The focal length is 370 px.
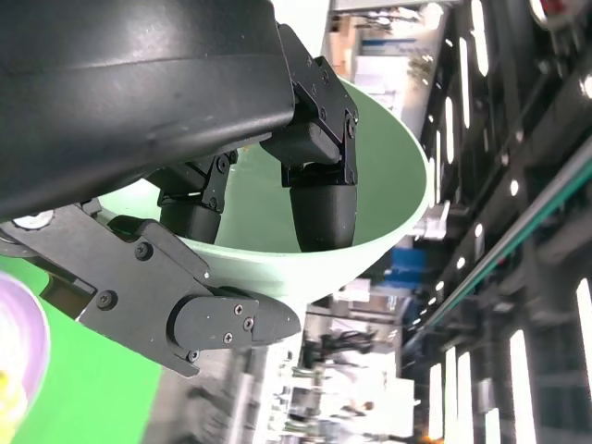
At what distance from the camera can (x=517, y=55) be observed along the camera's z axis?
15.134ft

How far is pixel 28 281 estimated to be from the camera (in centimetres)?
39.9

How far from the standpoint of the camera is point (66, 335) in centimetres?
45.9

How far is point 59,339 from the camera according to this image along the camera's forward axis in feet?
1.474

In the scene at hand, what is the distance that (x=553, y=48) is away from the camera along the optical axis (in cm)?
417.7

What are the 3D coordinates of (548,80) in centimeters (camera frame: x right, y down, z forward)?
(289.2, -168.9, 420.5)

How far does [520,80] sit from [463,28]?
1329mm

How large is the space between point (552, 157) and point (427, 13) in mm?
2652

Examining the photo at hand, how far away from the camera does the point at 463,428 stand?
532.1 cm

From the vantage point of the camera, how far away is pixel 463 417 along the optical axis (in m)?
5.418

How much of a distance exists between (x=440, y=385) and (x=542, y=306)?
8.694 ft

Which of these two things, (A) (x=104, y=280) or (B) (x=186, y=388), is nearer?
(A) (x=104, y=280)

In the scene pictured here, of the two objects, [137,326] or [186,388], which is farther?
[186,388]

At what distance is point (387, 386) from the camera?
144.4cm

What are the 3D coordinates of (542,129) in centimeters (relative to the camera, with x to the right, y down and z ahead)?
(288.7, -112.4, 430.2)

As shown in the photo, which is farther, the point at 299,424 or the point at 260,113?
the point at 299,424

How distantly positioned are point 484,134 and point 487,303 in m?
2.650
